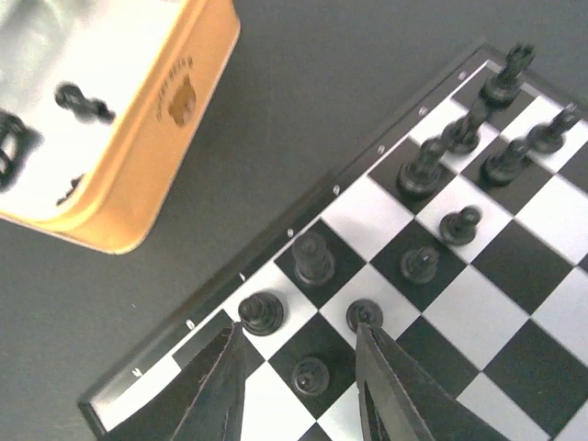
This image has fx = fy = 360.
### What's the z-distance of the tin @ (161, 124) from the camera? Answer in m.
I'd say 0.18 m.

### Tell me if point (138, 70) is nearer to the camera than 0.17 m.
no

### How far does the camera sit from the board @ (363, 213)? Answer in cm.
I'd estimate 17 cm.

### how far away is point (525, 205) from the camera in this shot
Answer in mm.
Approximately 165 mm.

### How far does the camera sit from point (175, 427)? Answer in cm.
Roughly 5 cm.

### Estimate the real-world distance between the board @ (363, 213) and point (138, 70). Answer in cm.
18 cm

